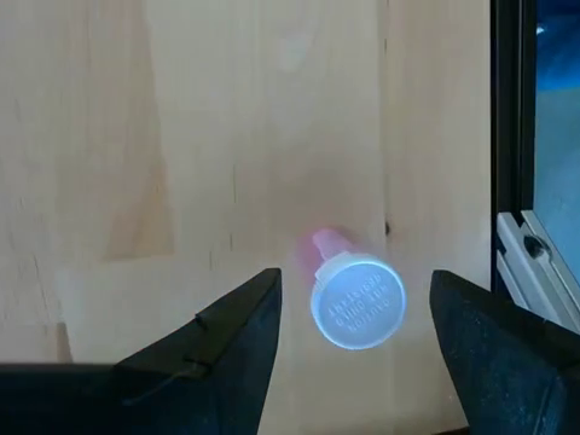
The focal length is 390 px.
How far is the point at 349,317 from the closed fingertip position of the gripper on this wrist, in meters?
0.012

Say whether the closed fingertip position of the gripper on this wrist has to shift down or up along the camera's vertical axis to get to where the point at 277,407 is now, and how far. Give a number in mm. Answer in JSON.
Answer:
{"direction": "down", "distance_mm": 69}

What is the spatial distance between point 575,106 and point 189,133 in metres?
1.253

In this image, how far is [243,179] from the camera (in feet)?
0.544

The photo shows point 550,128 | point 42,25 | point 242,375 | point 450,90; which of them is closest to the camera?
point 242,375

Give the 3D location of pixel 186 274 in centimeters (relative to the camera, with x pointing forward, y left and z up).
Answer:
(16.9, 4.3, -2.4)

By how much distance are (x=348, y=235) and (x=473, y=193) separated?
6.4cm

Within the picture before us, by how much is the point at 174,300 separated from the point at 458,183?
0.452 feet

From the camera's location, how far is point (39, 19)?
0.149 meters

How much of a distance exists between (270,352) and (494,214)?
0.140 m

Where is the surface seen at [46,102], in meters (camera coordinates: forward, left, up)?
(0.153, 0.089, 0.043)

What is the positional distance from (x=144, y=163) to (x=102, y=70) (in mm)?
37

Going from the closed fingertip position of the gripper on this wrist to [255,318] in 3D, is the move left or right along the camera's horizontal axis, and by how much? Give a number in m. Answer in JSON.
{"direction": "left", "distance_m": 0.027}

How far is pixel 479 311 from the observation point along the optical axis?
0.251 ft

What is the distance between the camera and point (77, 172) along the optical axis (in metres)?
0.158

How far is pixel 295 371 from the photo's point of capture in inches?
7.15

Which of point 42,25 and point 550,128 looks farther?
point 550,128

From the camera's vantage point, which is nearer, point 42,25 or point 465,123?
point 42,25

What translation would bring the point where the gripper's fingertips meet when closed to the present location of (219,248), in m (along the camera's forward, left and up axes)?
(0.061, 0.050, 0.007)

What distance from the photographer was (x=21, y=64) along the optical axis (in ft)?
0.492

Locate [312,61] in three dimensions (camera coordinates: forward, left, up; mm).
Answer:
(162, -10, 65)

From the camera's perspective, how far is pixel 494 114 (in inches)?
6.87

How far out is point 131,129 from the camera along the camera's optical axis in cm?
15.8

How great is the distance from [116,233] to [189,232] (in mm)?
28

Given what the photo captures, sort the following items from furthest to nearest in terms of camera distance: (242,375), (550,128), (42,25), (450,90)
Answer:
1. (550,128)
2. (450,90)
3. (42,25)
4. (242,375)

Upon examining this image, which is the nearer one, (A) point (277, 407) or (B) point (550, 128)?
(A) point (277, 407)

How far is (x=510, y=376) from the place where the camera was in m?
0.066
